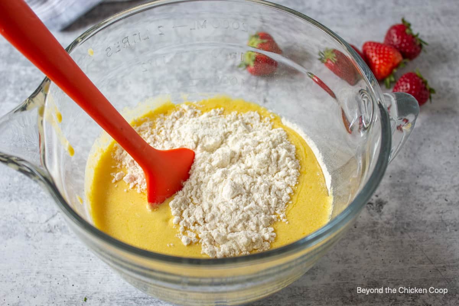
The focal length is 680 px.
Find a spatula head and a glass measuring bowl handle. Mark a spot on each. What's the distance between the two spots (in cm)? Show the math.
Spatula head: at (166, 173), depth ≈ 44.4 cm
Glass measuring bowl handle: at (401, 119), depth ≈ 43.3 cm
Gap in the image plane ≈ 15.3 cm
Depth gap = 44.4 − 43.3 = 1.1 cm
Total distance = √(gap in the image plane² + depth gap²) = √(15.3² + 1.1²) = 15.3 cm
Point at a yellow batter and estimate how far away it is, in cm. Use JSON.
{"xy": [160, 223], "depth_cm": 44.0}
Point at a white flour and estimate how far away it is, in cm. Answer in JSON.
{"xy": [223, 177], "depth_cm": 44.6}
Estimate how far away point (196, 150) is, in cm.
47.1
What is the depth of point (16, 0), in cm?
35.2
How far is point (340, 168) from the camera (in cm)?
46.5
